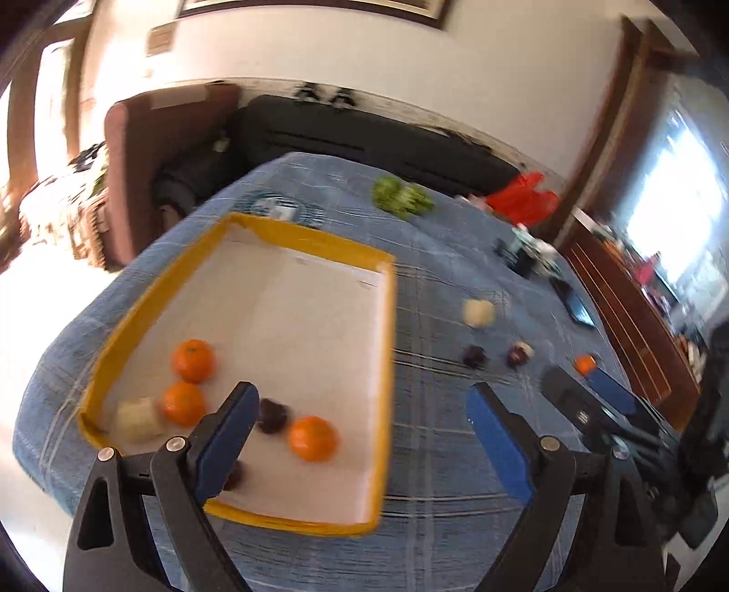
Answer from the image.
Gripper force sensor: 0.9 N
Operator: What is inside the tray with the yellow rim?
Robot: Some orange fruits, dark round fruits and a pale blocky item are in the tray.
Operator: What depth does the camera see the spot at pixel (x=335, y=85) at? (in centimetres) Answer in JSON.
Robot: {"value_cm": 130.8}
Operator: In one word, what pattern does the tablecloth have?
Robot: Plaid
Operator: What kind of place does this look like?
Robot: It looks like the inside of a home, with a sofa behind a cloth-covered table.
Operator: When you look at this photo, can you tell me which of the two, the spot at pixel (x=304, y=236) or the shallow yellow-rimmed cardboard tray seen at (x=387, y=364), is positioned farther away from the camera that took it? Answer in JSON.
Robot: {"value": "spot at pixel (x=304, y=236)"}
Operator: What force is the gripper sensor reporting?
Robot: The gripper force sensor reports 0.9 N.
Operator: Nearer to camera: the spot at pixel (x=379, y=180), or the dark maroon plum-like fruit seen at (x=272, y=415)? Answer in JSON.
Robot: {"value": "dark maroon plum-like fruit seen at (x=272, y=415)"}
